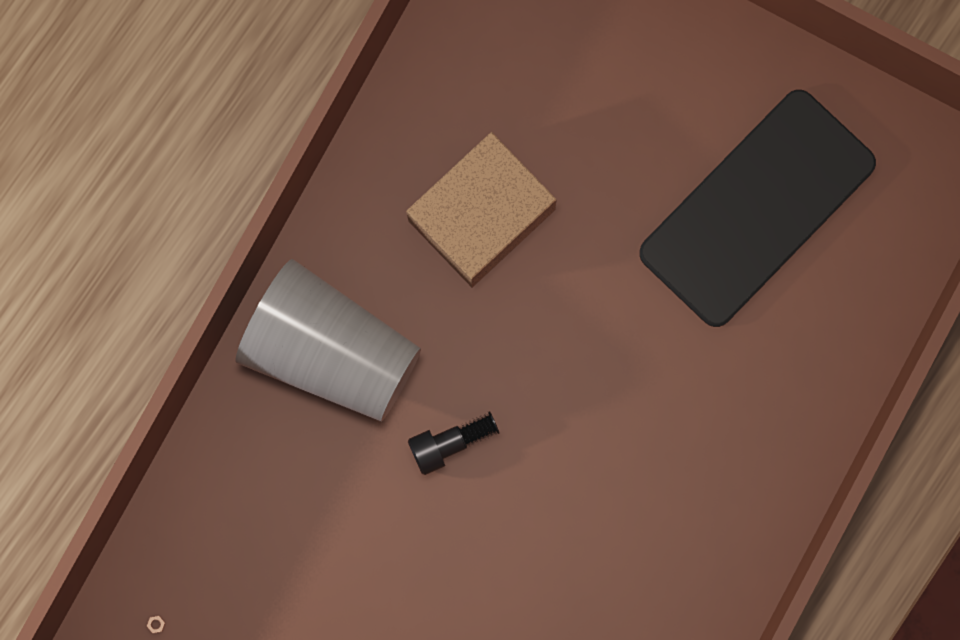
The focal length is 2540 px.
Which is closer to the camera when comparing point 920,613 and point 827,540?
point 827,540

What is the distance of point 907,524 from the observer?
1.58 metres

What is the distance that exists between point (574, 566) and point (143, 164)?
1.220 feet

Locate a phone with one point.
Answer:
[757,208]

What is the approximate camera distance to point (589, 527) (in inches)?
62.07

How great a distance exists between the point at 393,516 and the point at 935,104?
43.0 cm

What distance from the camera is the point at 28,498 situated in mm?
1584

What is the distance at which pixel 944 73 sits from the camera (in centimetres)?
154.9

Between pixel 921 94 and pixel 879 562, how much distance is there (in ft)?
0.97

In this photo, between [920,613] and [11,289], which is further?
[920,613]

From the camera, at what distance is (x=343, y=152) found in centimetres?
160.7

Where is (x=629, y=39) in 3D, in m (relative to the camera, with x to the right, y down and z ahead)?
(0.095, -0.178, 1.615)

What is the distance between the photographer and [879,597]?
1.57 m

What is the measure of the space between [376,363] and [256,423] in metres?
0.10

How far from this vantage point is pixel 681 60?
1613mm

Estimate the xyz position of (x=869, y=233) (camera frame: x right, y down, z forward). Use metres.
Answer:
(0.245, -0.054, 1.599)

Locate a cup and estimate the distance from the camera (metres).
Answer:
(326, 344), 1.525 metres

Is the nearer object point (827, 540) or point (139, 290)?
point (827, 540)

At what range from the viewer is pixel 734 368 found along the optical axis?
1.59 m
